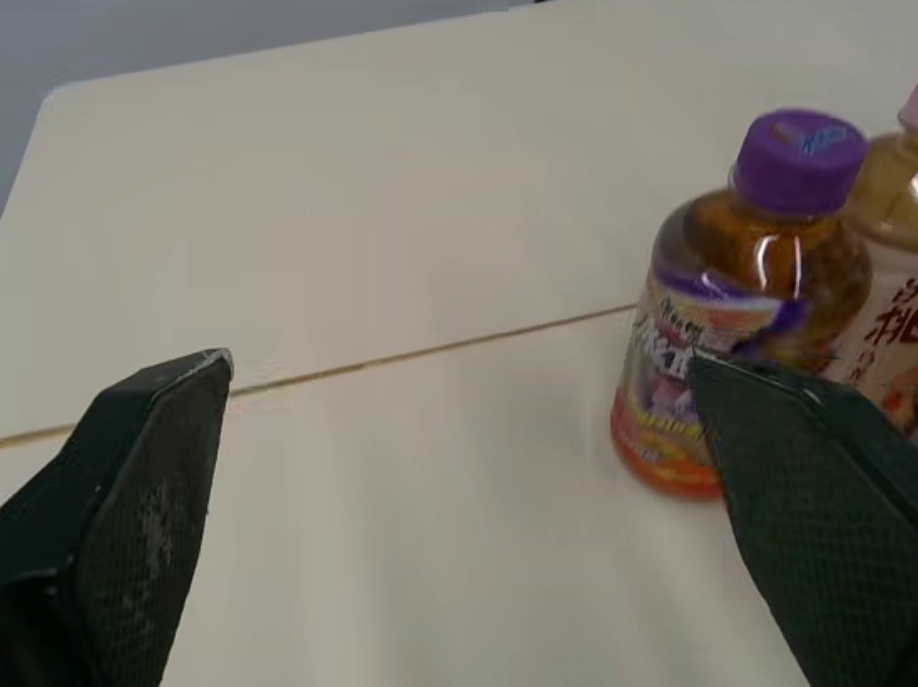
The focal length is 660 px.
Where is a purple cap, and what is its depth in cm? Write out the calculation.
Location: (800, 156)
Edges: (743, 142), (851, 182)
Size in pixels = sqrt((851 - 743)^2 + (182 - 142)^2) = 115 px
Real size: about 2.8 cm
Distance = focal length * real size / size in pixels = 660 * 2.8 / 115 = 16.1 cm
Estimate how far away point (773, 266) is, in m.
0.186
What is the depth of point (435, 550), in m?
0.262
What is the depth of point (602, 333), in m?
0.334
